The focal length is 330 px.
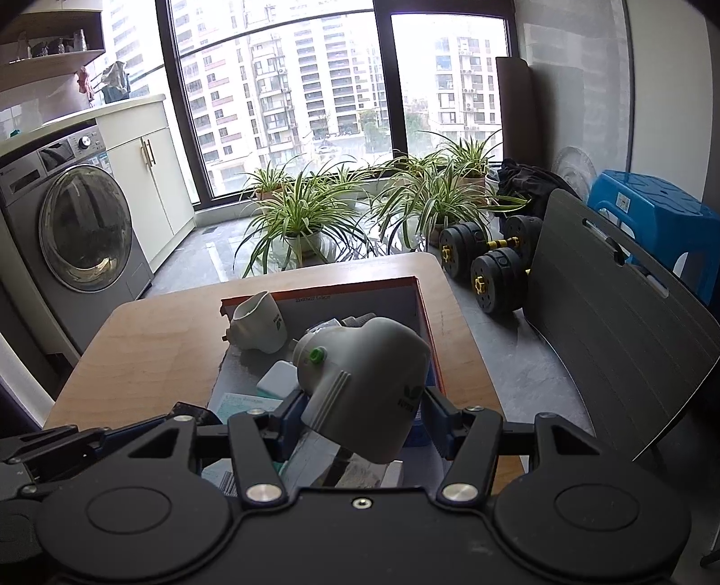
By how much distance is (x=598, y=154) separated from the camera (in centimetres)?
94.9

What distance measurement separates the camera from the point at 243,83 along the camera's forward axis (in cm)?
144.1

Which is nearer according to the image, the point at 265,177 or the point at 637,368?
the point at 637,368

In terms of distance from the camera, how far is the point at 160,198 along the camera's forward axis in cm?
145.1

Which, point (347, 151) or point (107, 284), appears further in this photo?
point (347, 151)

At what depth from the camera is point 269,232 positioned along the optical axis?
119.0 centimetres

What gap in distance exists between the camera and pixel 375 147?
1.709 metres

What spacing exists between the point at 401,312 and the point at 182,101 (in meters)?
1.966

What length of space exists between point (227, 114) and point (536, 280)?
1783mm

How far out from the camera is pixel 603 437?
1.732 feet

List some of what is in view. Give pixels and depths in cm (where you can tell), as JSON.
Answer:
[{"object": "blue stool", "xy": [653, 212]}, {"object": "box", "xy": [360, 288], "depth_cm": 35.6}, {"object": "grey chair", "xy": [621, 333], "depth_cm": 49.7}, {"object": "white plug-in vaporizer", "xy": [365, 383], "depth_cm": 11.4}, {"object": "washing machine", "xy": [77, 225]}]

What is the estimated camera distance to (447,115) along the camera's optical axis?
5.144ft

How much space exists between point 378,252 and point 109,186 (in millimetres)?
1117

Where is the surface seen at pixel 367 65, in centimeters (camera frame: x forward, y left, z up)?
(141.0, -2.5, 132.1)

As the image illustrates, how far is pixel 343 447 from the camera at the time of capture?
11.0cm

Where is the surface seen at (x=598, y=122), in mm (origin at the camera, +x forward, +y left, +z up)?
(886, -905, 740)

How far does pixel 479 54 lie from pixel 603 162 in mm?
964

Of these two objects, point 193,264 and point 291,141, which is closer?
point 193,264
